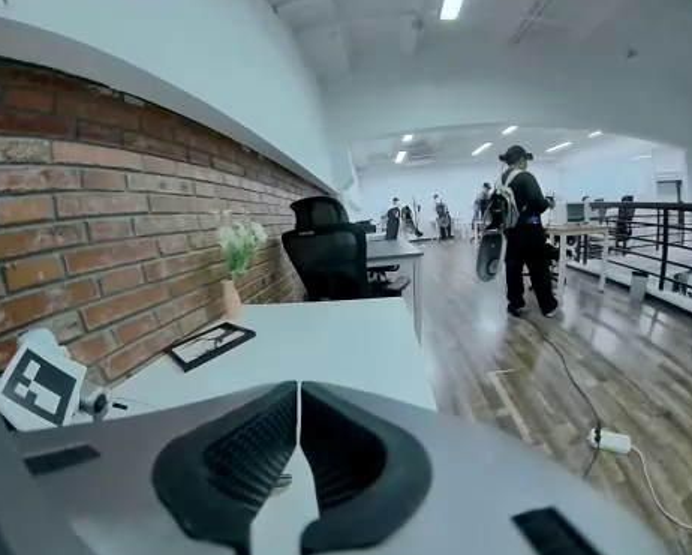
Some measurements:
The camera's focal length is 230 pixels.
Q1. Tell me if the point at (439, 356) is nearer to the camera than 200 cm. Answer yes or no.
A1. yes

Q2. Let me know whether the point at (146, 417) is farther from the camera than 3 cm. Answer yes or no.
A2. yes

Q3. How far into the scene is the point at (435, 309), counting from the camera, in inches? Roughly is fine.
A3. about 91 in

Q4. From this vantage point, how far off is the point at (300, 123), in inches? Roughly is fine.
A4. about 53 in

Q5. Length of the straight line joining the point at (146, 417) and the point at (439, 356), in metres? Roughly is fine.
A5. about 1.76 m

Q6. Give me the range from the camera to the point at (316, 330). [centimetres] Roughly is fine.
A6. about 57 cm

